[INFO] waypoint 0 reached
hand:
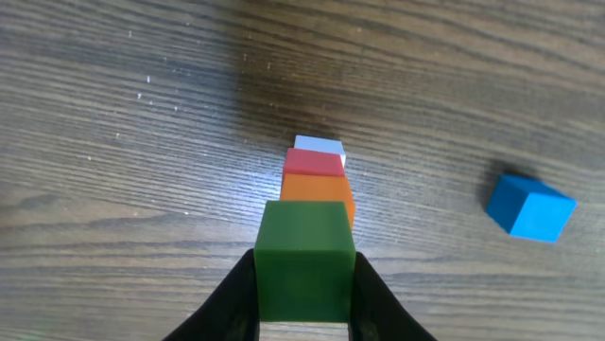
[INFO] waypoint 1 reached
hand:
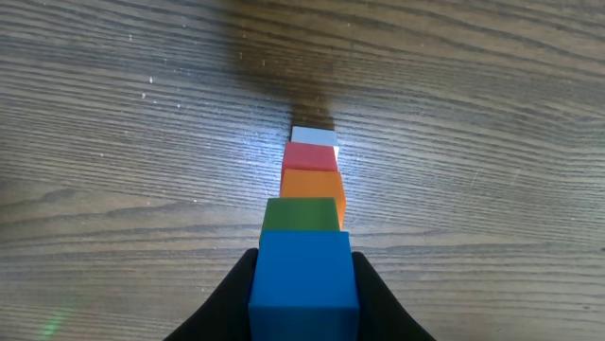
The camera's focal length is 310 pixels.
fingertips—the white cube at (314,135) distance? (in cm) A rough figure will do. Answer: about 9 centimetres
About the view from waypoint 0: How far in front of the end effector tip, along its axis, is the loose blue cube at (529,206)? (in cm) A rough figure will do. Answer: about 6 centimetres
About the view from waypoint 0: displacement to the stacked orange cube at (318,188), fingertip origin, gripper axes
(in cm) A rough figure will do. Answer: right 1 centimetre, up 1 centimetre, forward 3 centimetres
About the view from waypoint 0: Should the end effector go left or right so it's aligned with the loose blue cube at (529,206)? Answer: right
